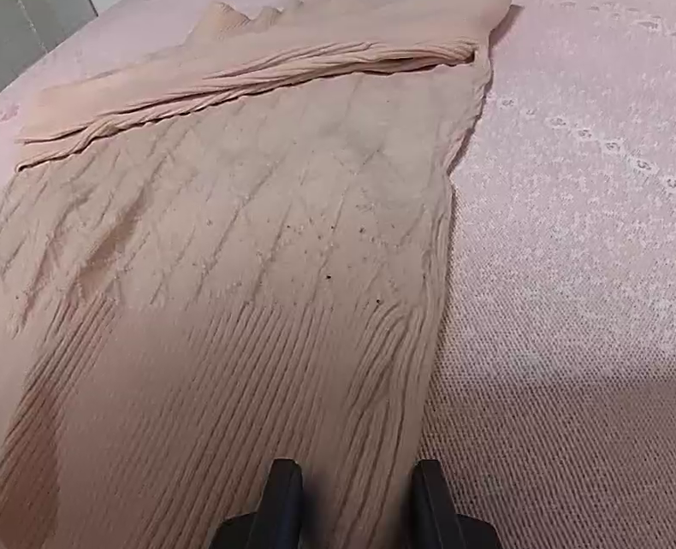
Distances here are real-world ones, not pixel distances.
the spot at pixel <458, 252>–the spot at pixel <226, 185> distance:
11.6 cm.
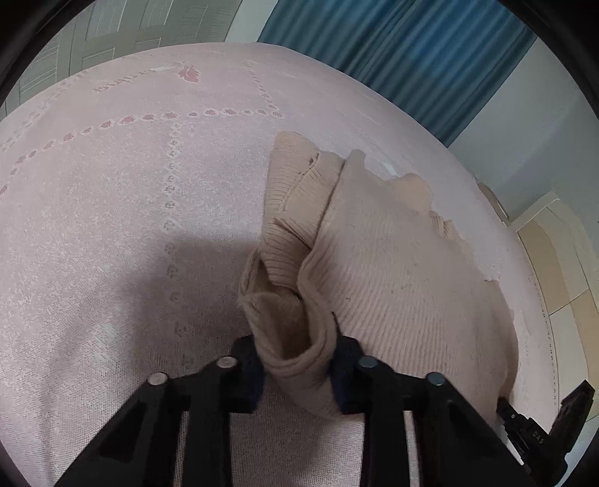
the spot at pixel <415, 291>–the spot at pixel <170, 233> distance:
17.9 cm.
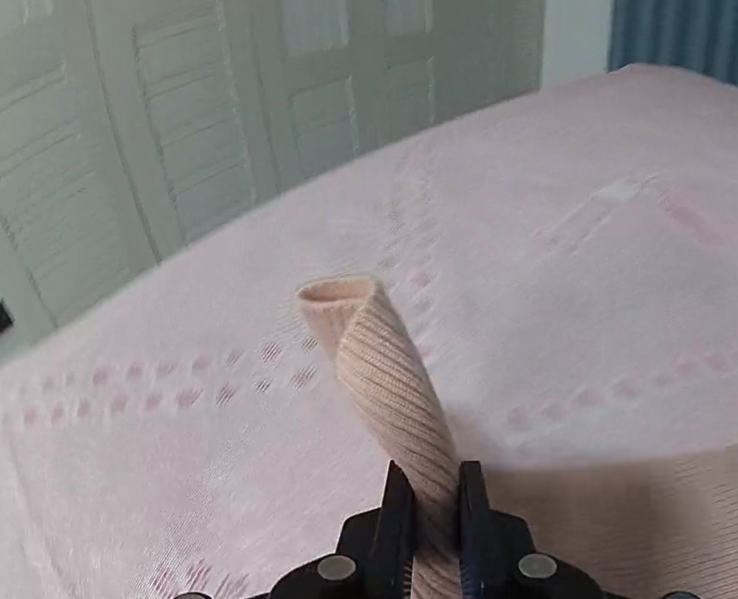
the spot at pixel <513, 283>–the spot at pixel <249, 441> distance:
18.4 cm.
